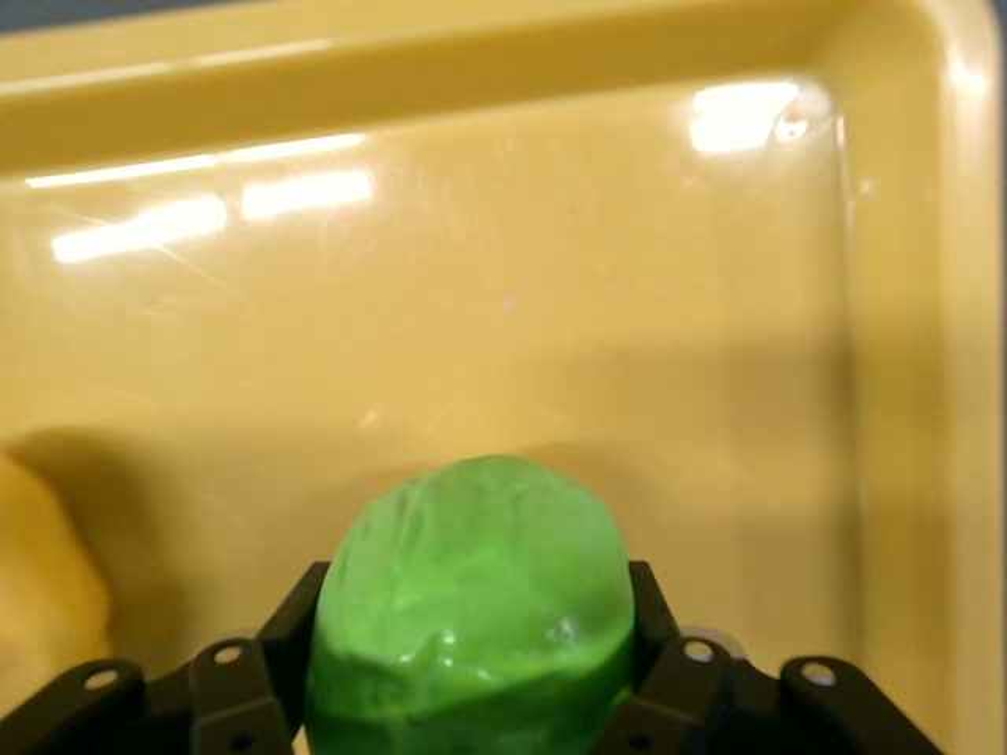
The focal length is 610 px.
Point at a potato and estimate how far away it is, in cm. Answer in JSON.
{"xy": [40, 568], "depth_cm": 16.6}
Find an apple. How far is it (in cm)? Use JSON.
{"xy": [469, 604], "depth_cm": 11.0}
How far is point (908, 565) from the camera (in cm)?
18.0
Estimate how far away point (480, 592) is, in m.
0.111
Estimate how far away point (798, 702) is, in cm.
10.0
